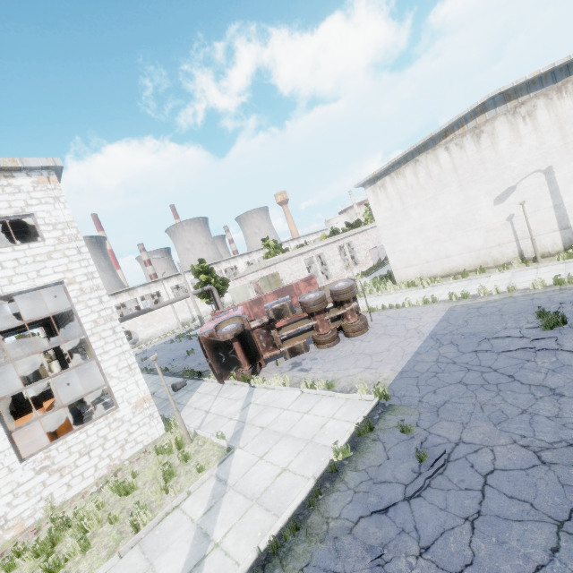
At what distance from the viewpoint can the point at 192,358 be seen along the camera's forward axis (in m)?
23.5

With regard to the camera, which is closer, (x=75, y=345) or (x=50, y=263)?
(x=50, y=263)

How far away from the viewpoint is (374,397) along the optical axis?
8.26 meters

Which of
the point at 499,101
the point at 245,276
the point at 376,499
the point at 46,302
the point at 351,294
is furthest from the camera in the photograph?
the point at 245,276

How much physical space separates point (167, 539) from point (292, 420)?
4.13 metres

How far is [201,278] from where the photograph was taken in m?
38.9

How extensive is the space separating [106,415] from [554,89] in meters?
23.7

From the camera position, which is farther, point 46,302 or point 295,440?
point 46,302

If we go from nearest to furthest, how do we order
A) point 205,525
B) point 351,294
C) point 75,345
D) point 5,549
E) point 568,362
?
1. point 205,525
2. point 568,362
3. point 5,549
4. point 351,294
5. point 75,345

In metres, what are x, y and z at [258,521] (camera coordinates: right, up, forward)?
(-0.57, -4.78, 5.82)

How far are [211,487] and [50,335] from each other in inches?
955

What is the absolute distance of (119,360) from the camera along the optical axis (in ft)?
36.1

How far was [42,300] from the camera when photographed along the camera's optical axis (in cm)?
2353

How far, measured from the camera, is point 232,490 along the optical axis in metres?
6.98

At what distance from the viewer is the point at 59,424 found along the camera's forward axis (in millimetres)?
11406

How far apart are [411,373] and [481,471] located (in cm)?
405

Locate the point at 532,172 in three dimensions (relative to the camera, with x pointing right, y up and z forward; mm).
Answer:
(12599, 5852, 14688)

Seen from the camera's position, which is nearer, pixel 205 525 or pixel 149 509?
pixel 205 525

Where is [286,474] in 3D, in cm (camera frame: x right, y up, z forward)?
(1, -447, 683)

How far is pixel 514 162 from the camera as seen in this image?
49.3 ft

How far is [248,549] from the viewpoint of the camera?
5312mm

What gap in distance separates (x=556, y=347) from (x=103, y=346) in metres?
14.4

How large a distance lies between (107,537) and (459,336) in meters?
11.8
